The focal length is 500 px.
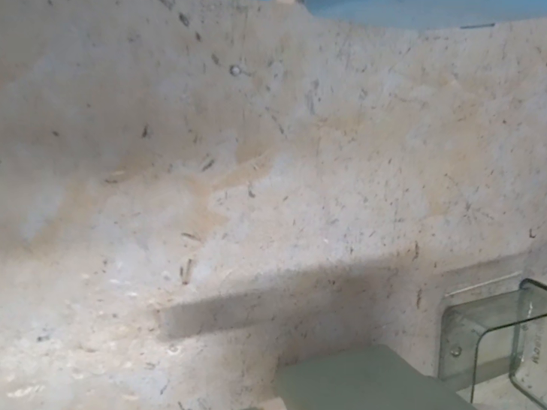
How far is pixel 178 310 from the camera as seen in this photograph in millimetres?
166

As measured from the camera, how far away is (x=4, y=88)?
5.36 inches

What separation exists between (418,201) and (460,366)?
0.252ft

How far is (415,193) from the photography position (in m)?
0.194

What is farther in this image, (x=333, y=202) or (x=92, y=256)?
(x=333, y=202)

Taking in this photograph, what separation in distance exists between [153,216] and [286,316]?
6.0 centimetres

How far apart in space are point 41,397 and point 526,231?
0.202 metres

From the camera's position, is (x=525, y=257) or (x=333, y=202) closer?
(x=333, y=202)

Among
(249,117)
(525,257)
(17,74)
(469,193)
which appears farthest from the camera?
(525,257)

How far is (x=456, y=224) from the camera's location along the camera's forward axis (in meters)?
0.205

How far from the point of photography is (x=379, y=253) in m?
0.194

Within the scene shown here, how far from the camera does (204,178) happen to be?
6.33 inches

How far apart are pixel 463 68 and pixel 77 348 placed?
0.161 metres

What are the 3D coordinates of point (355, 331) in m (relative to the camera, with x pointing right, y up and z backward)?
(0.033, -0.048, -0.197)

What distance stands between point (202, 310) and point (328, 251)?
5.0 cm

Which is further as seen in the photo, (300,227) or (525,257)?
(525,257)

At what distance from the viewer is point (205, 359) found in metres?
0.174

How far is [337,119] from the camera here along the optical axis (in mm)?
174

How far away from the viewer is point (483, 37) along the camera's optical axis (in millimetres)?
189

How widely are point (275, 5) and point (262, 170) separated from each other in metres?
0.045

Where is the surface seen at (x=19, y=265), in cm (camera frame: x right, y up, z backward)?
(-7.3, -1.7, -14.5)

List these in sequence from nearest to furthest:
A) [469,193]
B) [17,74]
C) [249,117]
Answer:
[17,74] → [249,117] → [469,193]

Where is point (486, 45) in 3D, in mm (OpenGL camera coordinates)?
(77, 52, -191)
